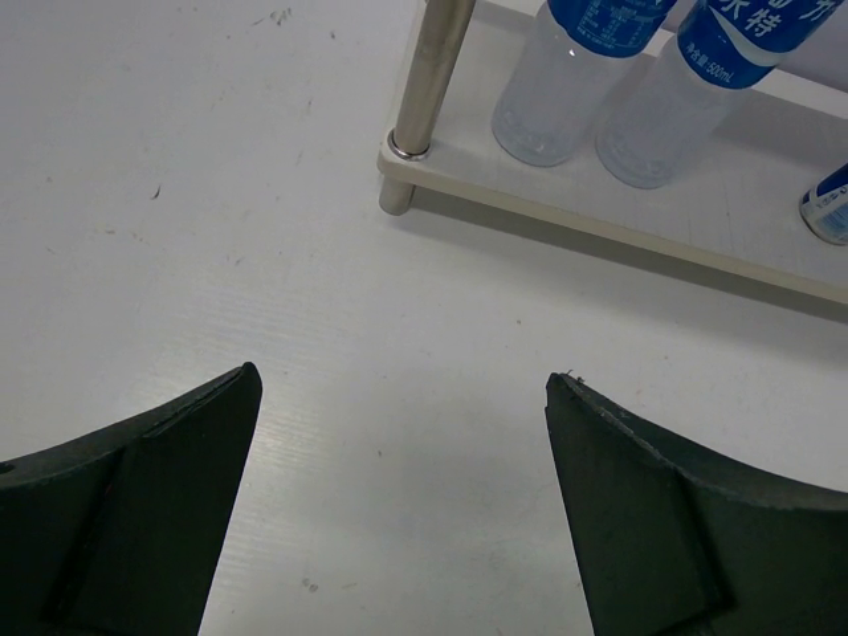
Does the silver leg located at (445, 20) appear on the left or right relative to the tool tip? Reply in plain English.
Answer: In this image, the silver leg located at (445, 20) sits on the gripper's right.
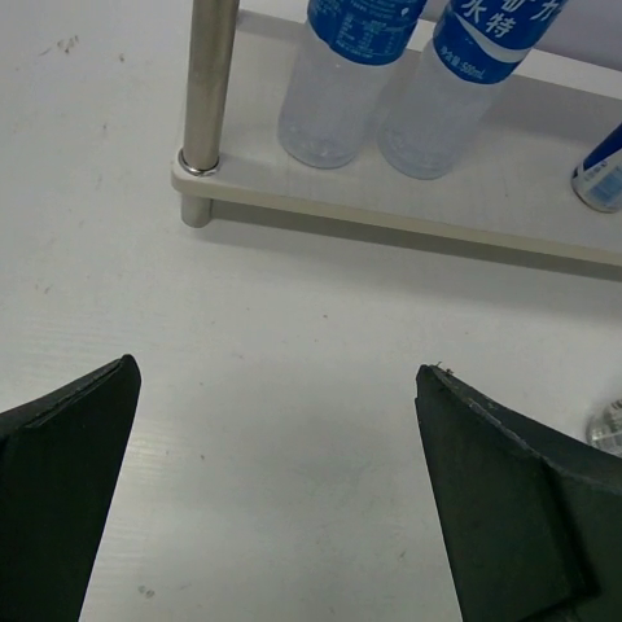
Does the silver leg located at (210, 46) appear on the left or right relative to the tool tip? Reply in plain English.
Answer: In this image, the silver leg located at (210, 46) sits on the gripper's left.
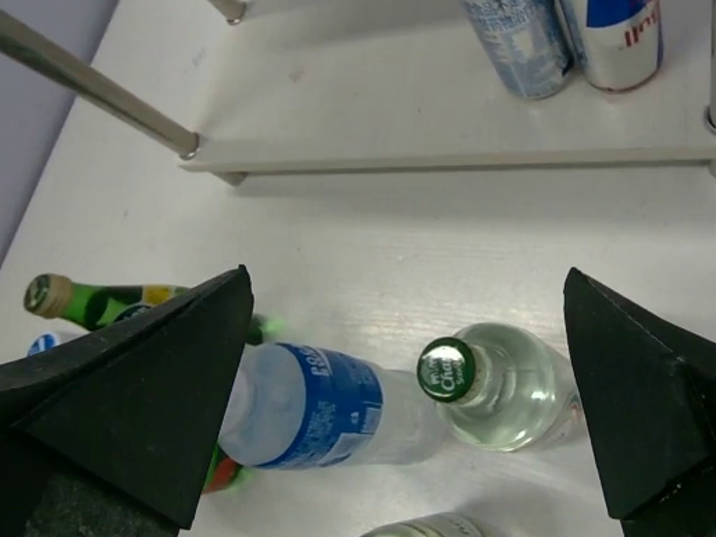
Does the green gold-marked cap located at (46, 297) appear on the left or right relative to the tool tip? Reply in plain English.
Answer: In this image, the green gold-marked cap located at (46, 297) sits on the gripper's left.
